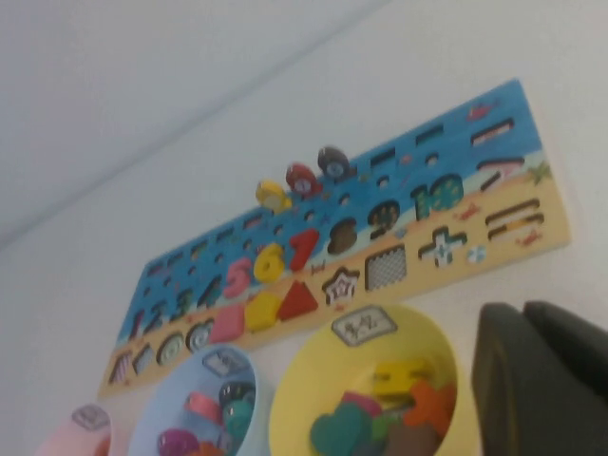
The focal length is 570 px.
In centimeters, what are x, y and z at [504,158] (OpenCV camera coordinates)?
(14.5, -5.3, 40.2)

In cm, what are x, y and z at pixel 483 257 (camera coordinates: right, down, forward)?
(11.7, 1.5, 36.1)

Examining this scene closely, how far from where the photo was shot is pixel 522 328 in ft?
0.329

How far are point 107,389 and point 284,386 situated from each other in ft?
0.921

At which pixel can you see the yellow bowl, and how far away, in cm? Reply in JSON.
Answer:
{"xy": [286, 400], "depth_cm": 35.4}

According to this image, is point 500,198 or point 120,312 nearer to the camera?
point 500,198

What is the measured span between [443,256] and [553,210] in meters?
0.074

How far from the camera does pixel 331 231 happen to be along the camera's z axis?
1.583ft

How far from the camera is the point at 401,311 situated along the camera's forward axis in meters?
0.325

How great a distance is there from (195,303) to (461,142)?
0.938 feet

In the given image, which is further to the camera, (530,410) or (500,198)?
(500,198)

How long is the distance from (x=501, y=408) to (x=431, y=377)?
23.3 centimetres

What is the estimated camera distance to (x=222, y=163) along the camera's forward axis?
2.392 ft

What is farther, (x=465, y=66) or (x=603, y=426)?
(x=465, y=66)

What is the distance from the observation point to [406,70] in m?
0.570

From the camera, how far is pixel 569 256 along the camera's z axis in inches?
12.82

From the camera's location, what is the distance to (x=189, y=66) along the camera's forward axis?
79.9 centimetres

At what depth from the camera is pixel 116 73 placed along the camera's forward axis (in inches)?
31.98
